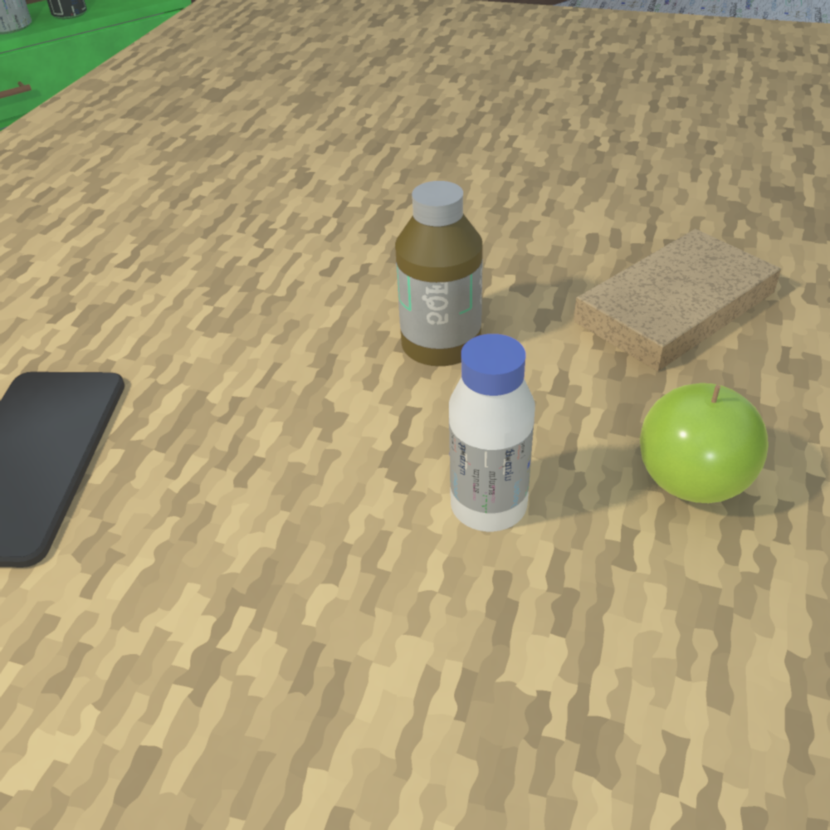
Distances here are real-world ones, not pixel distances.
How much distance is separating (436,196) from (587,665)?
27.2 cm

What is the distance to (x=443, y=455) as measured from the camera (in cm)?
49.4

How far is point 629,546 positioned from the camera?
1.445ft

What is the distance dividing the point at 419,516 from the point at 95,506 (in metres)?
0.182

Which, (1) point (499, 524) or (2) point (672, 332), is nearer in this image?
(1) point (499, 524)

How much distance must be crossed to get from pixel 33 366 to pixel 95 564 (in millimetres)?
188

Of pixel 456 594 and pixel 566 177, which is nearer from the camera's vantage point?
pixel 456 594

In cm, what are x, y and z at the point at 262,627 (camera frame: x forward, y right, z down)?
(41.4, -7.4, 10.3)

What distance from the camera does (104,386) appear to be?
0.538 metres

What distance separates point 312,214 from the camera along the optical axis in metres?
0.701

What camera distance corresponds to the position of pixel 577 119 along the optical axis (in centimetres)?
81.1

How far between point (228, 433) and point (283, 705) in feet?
0.608

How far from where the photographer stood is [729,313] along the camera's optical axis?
56.4cm

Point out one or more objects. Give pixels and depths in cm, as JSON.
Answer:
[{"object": "bottle", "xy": [490, 434], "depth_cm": 40.2}, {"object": "phone", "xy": [47, 453], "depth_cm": 49.6}]

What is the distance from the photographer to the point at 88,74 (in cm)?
94.5

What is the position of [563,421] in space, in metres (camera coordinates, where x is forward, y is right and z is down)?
(0.510, 0.090, 0.004)

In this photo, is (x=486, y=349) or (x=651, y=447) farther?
(x=651, y=447)

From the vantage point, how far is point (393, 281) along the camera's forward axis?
625mm
